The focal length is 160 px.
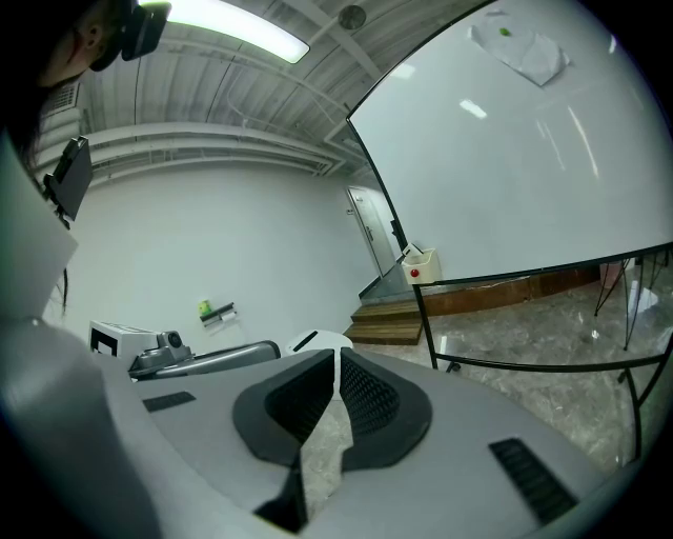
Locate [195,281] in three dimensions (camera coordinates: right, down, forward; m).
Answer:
(-1.128, 0.098, 1.008)

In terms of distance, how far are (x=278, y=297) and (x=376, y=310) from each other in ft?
4.197

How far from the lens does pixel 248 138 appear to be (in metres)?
1.283

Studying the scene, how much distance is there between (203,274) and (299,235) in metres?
1.135

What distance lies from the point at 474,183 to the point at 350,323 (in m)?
2.068

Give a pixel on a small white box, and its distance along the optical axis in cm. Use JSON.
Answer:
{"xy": [422, 263], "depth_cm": 53.2}

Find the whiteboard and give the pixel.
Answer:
(506,158)

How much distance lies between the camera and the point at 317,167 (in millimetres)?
2328

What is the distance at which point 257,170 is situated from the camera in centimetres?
165.5

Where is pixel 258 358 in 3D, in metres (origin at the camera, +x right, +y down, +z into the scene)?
(-0.068, 0.076, 0.117)

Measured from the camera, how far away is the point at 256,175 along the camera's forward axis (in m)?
1.628

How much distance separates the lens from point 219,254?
1194mm

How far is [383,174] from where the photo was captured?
61.1 cm

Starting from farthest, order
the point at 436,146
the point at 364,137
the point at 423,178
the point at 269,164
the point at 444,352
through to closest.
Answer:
1. the point at 269,164
2. the point at 444,352
3. the point at 364,137
4. the point at 423,178
5. the point at 436,146

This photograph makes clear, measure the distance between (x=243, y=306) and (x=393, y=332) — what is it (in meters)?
1.500

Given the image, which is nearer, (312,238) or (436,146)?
(436,146)

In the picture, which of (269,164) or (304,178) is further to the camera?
(304,178)

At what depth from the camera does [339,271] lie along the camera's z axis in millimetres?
2256

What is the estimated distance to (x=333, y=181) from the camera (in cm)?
279.1
